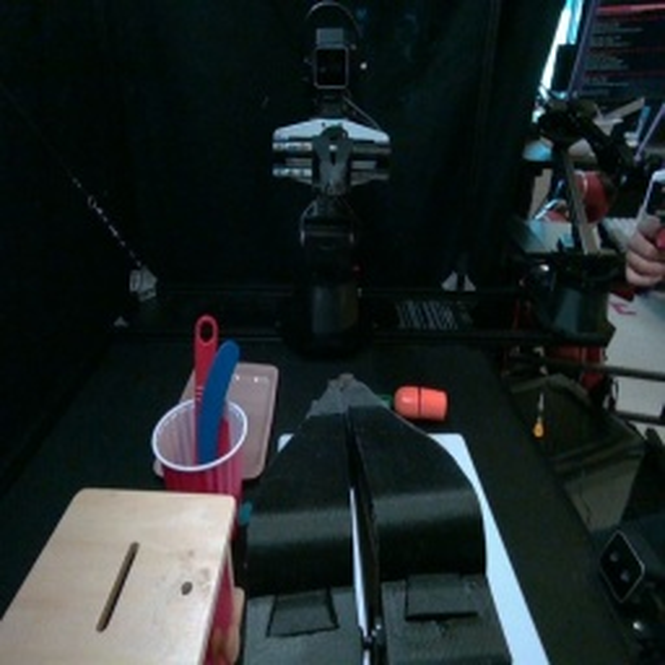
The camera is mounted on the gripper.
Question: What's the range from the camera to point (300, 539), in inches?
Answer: 2.8 in

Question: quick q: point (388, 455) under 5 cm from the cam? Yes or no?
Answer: no

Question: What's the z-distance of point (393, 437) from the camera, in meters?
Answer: 0.099 m

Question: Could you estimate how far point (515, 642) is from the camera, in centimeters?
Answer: 6.5 cm

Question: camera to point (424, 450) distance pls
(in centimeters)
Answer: 9.2 cm

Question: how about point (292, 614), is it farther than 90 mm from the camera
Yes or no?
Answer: no

